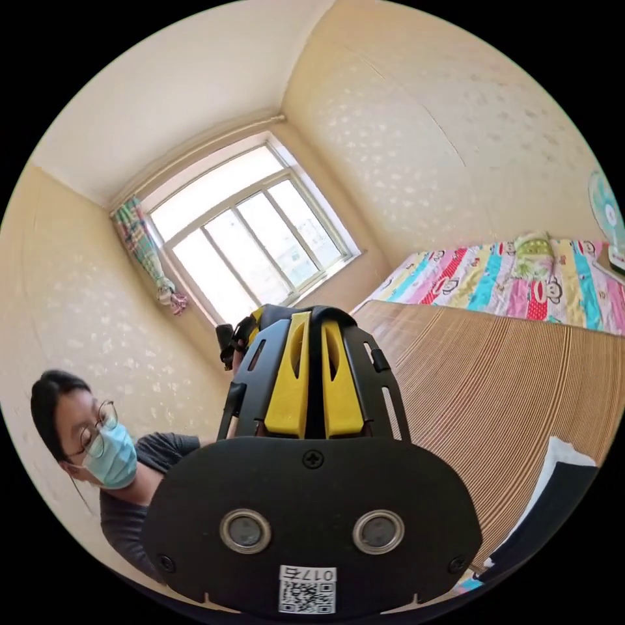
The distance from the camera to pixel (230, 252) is 1.84 meters.
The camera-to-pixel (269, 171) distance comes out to 1.84 meters.
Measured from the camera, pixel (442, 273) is 1.11 meters away.
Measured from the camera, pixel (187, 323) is 1.58 meters away.
